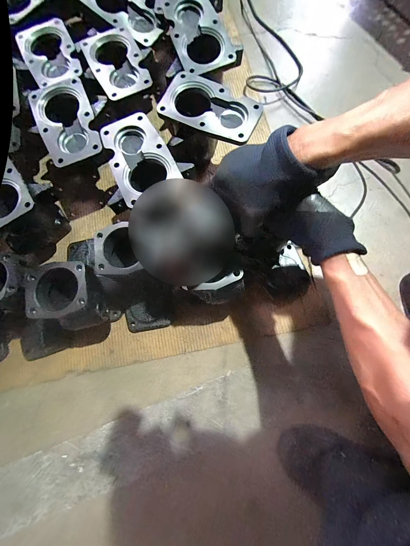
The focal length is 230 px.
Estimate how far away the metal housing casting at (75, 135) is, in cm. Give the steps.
Endpoints: (53, 83), (80, 161)
Real span ≈ 16.4 cm
Apparent span = sqrt((80 - 53)^2 + (161 - 83)^2) = 83 px
Depth = focal length * real span / apparent span = 230 * 16.4 / 83 = 45.4 cm
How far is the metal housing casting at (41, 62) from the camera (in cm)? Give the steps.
Endpoints: (37, 24), (58, 82)
Real span ≈ 13.7 cm
Apparent span = sqrt((58 - 37)^2 + (82 - 24)^2) = 62 px
Depth = focal length * real span / apparent span = 230 * 13.7 / 62 = 50.8 cm
